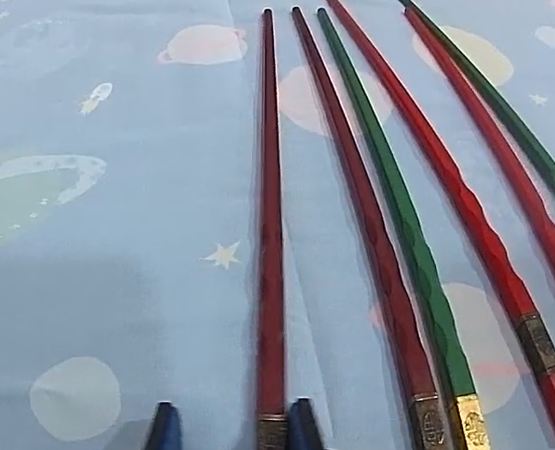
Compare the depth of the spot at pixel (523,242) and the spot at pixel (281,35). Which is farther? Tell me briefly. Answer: Farther: the spot at pixel (281,35)
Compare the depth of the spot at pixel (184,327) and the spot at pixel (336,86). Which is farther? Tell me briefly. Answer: Farther: the spot at pixel (336,86)
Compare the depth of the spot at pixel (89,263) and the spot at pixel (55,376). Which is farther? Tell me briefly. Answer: Farther: the spot at pixel (89,263)
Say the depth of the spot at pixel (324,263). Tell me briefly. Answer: It's 157 mm away.
